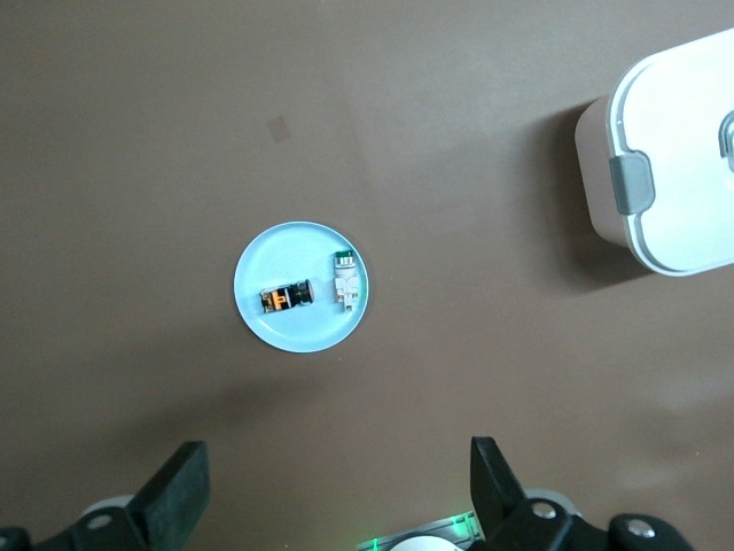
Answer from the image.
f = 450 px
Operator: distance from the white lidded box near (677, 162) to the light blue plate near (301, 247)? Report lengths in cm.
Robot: I'd say 45.3 cm.
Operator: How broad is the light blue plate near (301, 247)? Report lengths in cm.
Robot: Close to 18.6 cm.
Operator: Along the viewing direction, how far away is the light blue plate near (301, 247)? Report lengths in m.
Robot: The light blue plate near (301, 247) sits about 0.617 m away.
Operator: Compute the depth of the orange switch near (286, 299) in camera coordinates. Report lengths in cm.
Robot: Its depth is about 61.5 cm.
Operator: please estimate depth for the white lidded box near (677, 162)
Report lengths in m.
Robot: I'd estimate 0.463 m.
